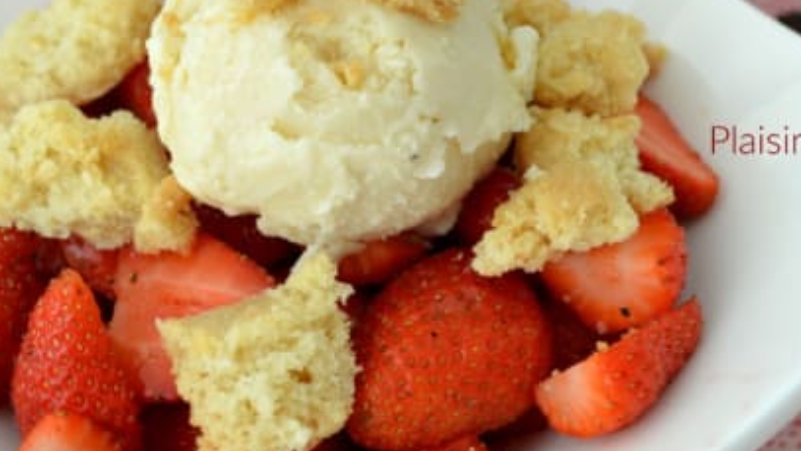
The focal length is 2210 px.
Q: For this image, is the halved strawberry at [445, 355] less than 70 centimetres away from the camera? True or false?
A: True.
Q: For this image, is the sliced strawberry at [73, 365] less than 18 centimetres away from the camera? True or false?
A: False.
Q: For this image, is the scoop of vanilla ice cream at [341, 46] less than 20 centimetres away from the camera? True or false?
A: False.
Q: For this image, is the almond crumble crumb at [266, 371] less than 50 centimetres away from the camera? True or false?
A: True.
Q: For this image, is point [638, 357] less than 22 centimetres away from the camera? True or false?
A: False.
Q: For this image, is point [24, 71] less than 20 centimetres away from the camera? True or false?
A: False.
